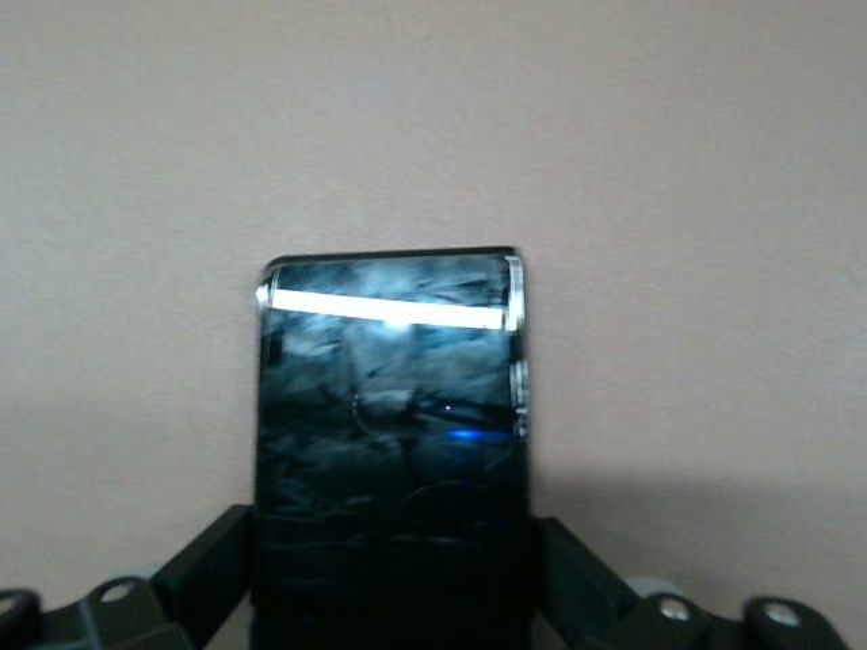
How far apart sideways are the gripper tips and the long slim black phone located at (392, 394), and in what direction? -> Left by 0.1 cm.
